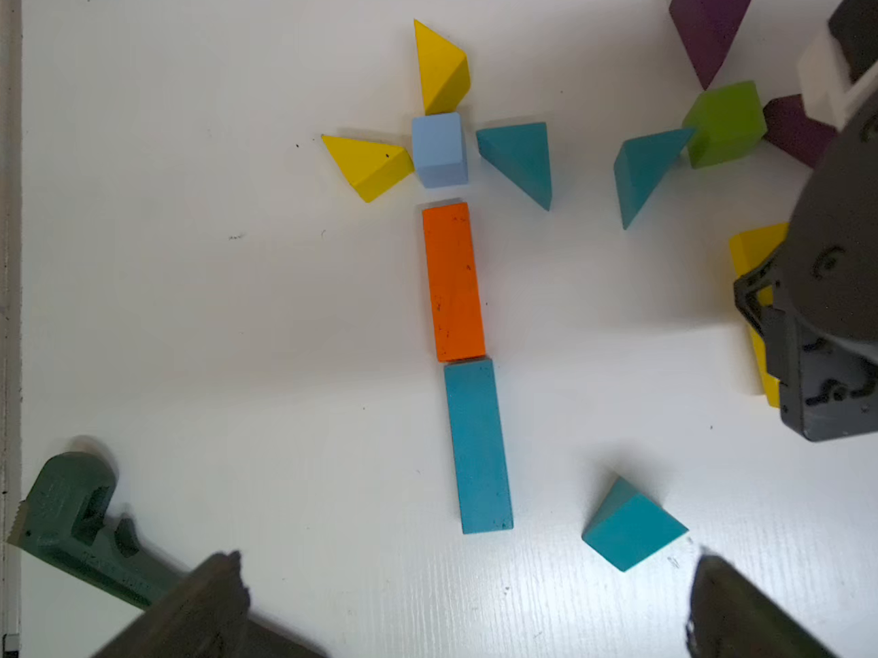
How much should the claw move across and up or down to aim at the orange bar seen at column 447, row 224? 11 millimeters left; 11 millimeters up
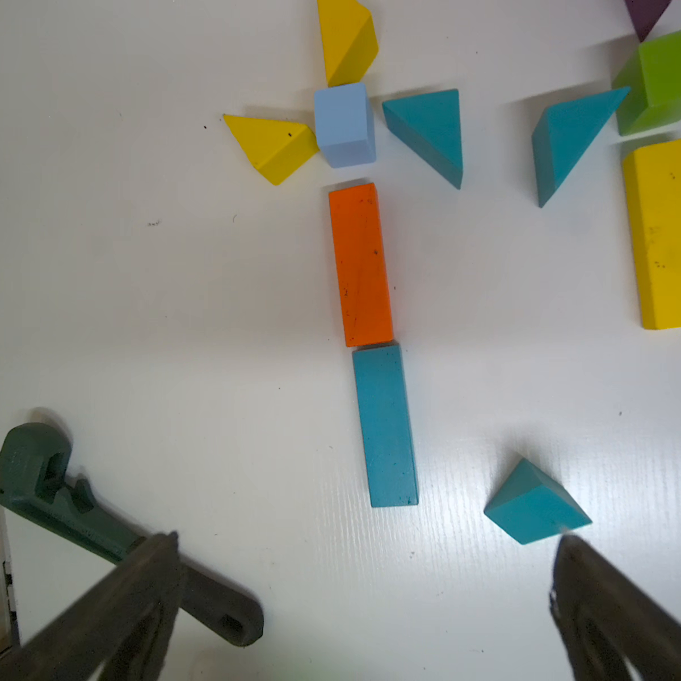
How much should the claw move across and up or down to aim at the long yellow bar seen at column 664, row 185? 155 millimeters right; 65 millimeters up
